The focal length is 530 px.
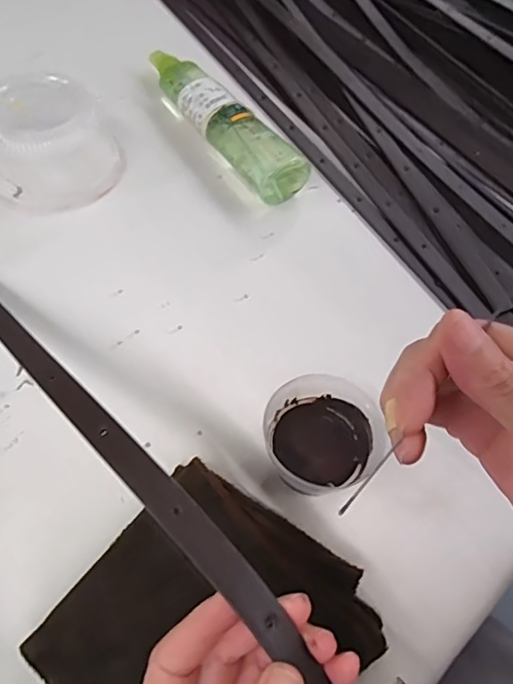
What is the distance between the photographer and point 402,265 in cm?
41.9

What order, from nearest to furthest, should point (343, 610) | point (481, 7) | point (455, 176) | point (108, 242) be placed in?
1. point (343, 610)
2. point (108, 242)
3. point (455, 176)
4. point (481, 7)

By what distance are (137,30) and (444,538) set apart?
0.57m

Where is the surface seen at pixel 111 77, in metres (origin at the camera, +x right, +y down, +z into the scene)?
(-0.143, -0.262, 0.524)

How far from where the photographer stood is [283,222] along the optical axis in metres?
0.44

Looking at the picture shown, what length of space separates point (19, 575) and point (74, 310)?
171 millimetres

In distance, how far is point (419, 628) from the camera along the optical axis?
11.01 inches

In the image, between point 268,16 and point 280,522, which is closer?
point 280,522

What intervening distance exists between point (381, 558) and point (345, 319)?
0.16 meters

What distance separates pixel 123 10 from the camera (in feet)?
1.95

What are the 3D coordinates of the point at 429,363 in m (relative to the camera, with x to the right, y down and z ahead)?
(0.063, 0.008, 0.195)

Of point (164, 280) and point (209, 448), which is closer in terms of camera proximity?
point (209, 448)

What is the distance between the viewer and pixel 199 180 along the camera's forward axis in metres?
0.46

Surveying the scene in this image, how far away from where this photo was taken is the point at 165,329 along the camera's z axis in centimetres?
37.1

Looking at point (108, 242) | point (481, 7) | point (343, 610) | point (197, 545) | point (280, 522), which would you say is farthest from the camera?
point (481, 7)

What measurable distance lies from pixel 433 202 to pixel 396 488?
25.1cm

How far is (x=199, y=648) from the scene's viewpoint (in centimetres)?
21.1

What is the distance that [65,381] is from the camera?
26.0 centimetres

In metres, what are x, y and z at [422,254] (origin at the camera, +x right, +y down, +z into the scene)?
(0.133, -0.070, 0.424)

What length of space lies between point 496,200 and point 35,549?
43.8 centimetres

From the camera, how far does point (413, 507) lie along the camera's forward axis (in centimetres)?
31.4

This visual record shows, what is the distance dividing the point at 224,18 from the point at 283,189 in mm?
272

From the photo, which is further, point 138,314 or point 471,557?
point 138,314
